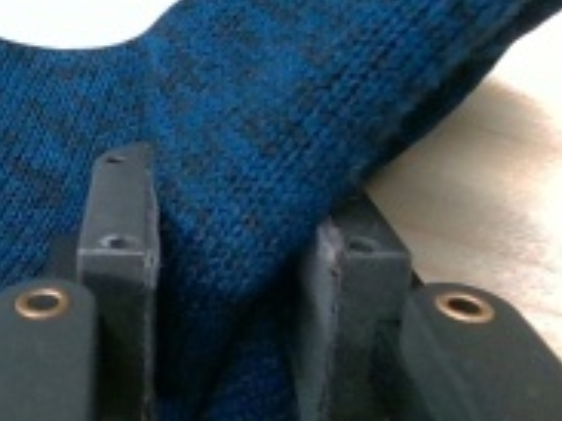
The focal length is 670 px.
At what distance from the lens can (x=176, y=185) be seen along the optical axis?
0.08 metres

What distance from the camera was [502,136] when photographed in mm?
126

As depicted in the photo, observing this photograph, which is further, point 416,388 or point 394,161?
point 394,161

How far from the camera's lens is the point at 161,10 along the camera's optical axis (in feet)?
0.30

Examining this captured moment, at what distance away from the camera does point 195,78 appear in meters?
0.09

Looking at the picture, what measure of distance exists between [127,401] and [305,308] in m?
0.02

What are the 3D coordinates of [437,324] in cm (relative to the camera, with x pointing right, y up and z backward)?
(1.5, -1.1, -7.0)

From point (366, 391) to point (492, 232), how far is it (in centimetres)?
5.3

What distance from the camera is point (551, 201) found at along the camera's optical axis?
4.75 inches

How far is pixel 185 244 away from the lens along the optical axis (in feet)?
0.27

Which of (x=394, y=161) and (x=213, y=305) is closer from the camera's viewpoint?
(x=213, y=305)

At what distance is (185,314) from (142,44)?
39 mm

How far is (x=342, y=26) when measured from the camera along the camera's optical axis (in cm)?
7.6

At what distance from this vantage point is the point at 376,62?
7.5 centimetres

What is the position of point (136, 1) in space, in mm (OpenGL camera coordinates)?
(-21, 30, -93)

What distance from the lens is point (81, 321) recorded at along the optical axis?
0.06m

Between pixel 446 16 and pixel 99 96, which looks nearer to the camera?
pixel 446 16

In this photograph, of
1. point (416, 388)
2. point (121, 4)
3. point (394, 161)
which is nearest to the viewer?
point (416, 388)

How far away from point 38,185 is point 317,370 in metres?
0.05

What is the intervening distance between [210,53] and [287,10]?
0.01m

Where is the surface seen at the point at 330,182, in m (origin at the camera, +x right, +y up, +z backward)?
(0.005, 0.003, -0.079)

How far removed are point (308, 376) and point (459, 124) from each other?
0.211ft

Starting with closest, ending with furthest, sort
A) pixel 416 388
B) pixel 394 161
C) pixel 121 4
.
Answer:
pixel 416 388 → pixel 121 4 → pixel 394 161
